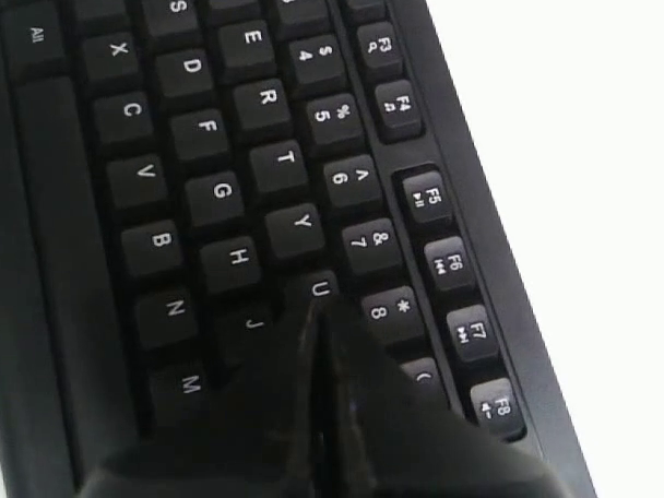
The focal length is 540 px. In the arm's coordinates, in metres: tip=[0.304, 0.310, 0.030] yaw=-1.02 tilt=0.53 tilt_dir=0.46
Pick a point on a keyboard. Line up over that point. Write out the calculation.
Keyboard: at (242, 147)
Going straight down, the gripper lands at: (313, 355)
Error right in the image ≈ -0.021 m
Error up in the image ≈ 0.058 m
Image right, in the arm's axes = (cos(yaw), sin(yaw)) = (cos(-1.02), sin(-1.02)) = (0.523, -0.852)
Image up, in the arm's axes = (-sin(yaw), cos(yaw)) = (0.852, 0.523)
Move = error right · image right + error up · image up = -0.021 · (0.523, -0.852) + 0.058 · (0.852, 0.523) = (0.038, 0.048) m
New position = tip + move = (0.304, 0.310) + (0.038, 0.048) = (0.342, 0.358) m
Length of the move = √(0.038² + 0.048²) = 0.061 m
Lined up before moving (within 0.02 m)? 0.061 ≥ 0.02, so no
